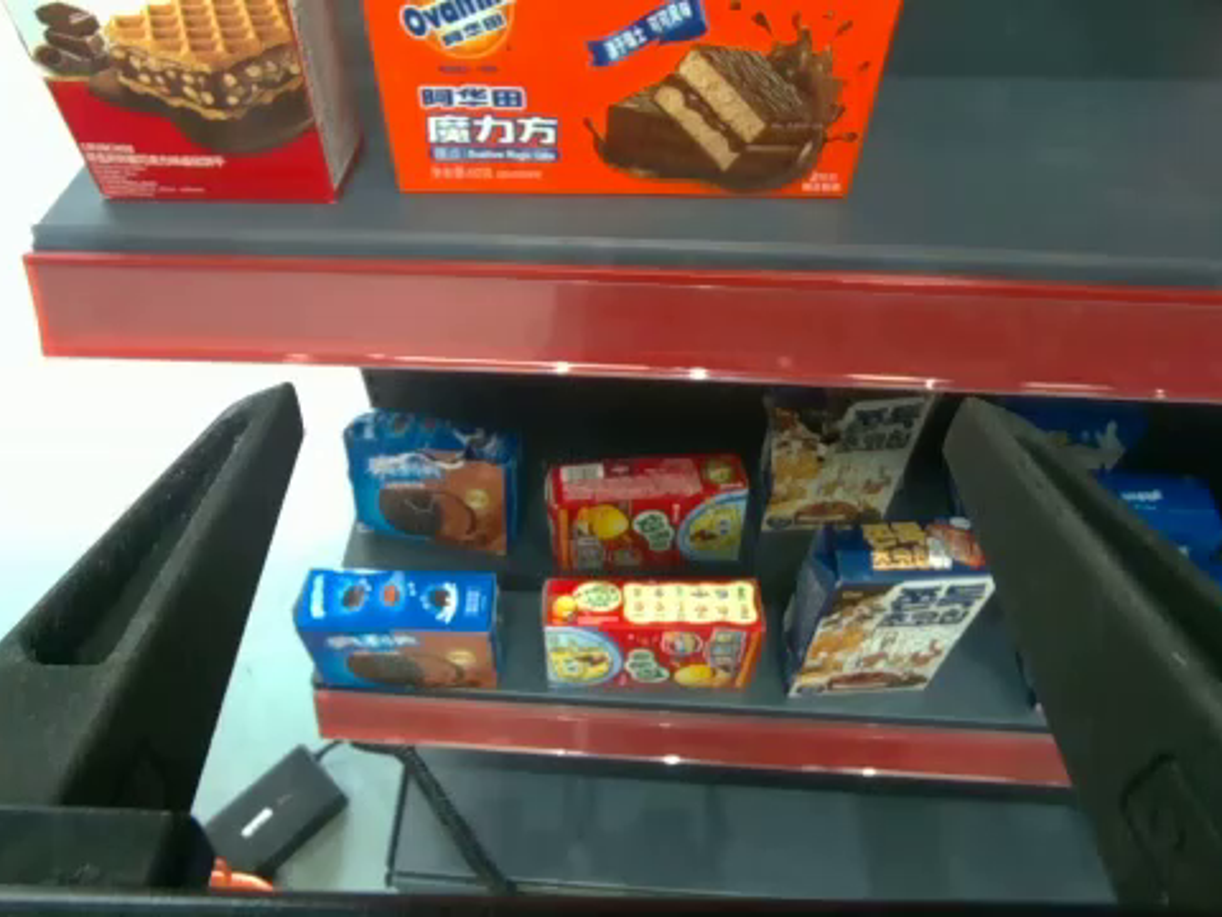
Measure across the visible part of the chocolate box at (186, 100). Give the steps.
True size ~ 10.0 cm
Endpoints: (57, 100), (350, 100)
Size in pixels = 350 - 57 = 293 px
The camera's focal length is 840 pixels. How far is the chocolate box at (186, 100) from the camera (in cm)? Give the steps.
Depth = focal length * true size / size in pixels = 840 * 10.0 / 293 = 28.7 cm
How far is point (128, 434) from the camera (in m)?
1.42
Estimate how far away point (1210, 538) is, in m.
0.57
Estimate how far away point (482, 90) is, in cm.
28.3
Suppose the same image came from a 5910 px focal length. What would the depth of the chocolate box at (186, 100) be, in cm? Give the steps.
Depth = focal length * true size / size in pixels = 5910 * 10.0 / 293 = 201.7 cm
